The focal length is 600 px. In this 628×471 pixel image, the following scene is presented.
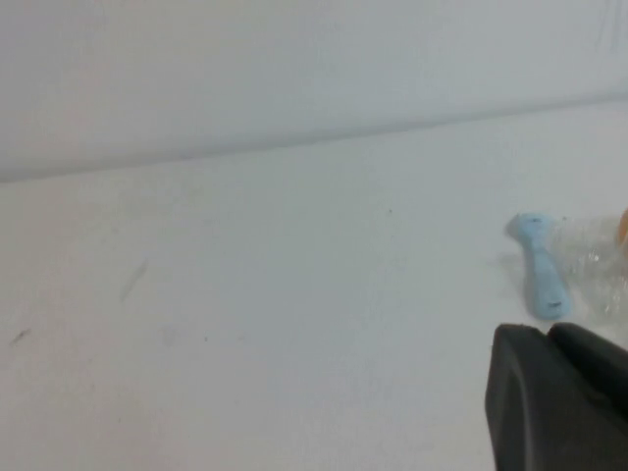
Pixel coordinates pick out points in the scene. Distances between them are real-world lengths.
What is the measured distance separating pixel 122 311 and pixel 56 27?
371 mm

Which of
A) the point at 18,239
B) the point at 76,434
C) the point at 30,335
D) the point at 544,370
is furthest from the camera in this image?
the point at 18,239

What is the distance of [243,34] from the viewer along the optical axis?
27.92 inches

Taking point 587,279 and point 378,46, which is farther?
point 378,46

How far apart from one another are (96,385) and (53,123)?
0.436 meters

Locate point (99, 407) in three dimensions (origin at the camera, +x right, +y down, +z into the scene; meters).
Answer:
(-0.151, 0.116, 0.418)

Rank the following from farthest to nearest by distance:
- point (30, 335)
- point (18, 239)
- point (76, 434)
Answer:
1. point (18, 239)
2. point (30, 335)
3. point (76, 434)

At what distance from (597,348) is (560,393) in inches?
0.82

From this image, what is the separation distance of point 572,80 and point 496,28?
0.134 m

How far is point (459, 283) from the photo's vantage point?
0.488 m

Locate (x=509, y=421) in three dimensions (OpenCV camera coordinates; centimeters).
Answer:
(3.4, 3.1, 10.5)

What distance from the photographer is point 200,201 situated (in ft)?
2.294

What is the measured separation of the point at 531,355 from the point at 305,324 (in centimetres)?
37.8

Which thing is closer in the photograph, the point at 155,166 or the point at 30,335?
the point at 30,335

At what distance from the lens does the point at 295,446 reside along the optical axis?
36.3 cm

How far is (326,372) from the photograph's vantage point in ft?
1.370

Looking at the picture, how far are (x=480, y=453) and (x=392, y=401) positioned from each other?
0.065 m

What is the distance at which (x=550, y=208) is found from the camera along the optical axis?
0.575m

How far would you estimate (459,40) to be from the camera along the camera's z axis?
74.4 cm

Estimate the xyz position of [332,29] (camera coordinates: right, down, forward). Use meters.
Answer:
(0.019, -0.254, 0.719)

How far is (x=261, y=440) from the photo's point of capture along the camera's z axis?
0.372 metres

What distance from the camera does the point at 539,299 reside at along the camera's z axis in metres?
0.448

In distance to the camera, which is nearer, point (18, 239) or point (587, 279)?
point (587, 279)
